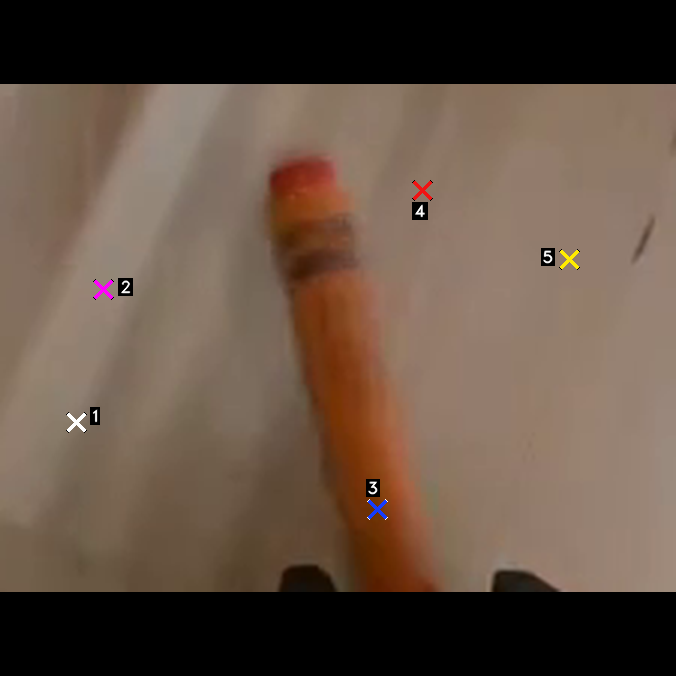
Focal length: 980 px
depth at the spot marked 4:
12 cm
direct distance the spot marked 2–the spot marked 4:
4 cm
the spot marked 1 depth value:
11 cm
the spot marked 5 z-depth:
12 cm
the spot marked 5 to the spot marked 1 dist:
6 cm
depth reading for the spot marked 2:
11 cm
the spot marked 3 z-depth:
11 cm
